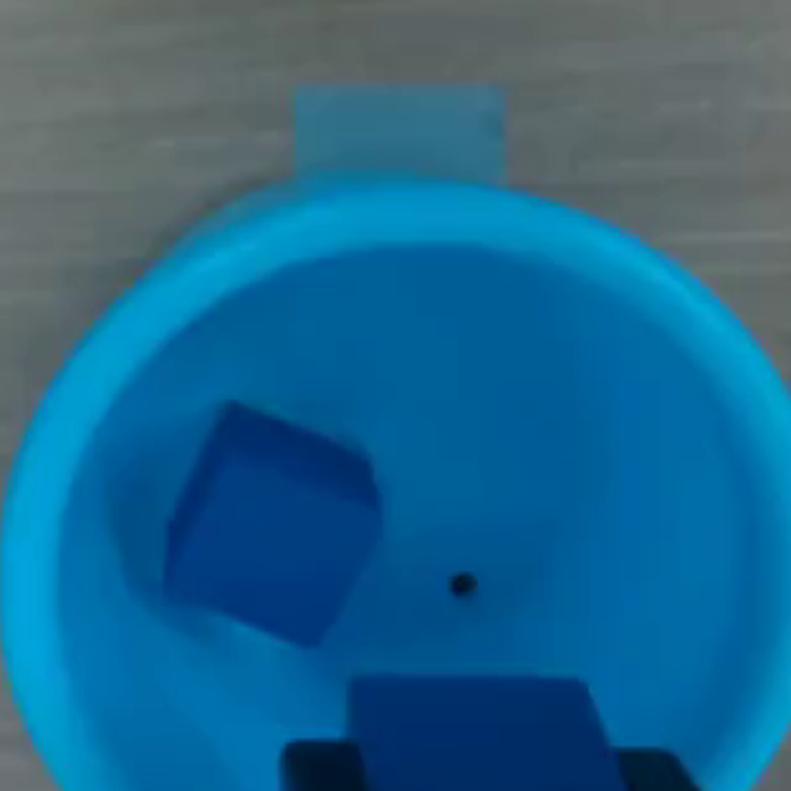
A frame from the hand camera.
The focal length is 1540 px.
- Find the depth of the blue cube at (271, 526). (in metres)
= 0.227
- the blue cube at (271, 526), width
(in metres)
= 0.029
